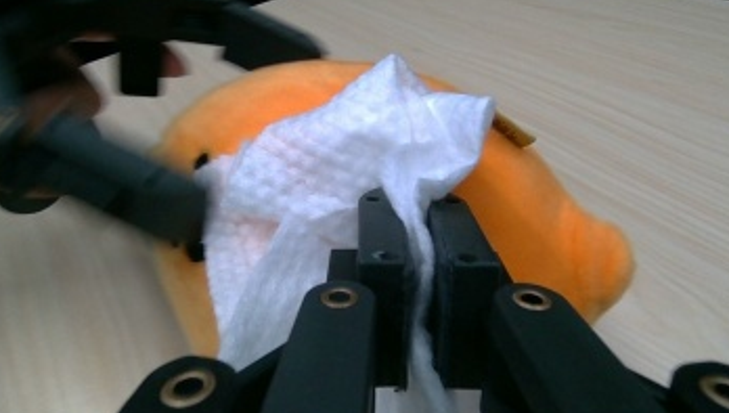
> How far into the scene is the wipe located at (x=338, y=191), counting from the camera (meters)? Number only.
0.105
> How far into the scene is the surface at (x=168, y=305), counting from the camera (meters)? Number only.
0.217
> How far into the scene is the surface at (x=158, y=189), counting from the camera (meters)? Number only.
0.103
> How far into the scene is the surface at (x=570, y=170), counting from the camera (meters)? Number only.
0.259
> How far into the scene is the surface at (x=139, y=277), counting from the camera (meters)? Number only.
0.232
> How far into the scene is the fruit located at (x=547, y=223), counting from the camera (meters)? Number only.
0.122
